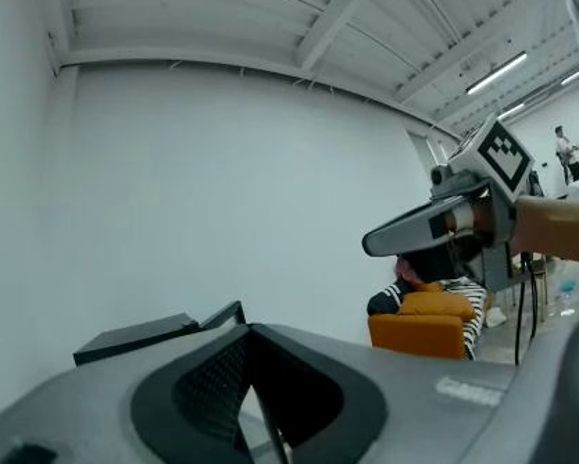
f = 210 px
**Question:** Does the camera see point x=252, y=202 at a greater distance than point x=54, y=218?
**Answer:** yes

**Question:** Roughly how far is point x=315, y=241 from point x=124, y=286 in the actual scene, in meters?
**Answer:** I'd say 1.18 m.

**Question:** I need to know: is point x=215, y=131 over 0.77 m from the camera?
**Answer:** yes

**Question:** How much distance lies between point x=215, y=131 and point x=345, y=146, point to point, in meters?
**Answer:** Looks like 1.22 m.

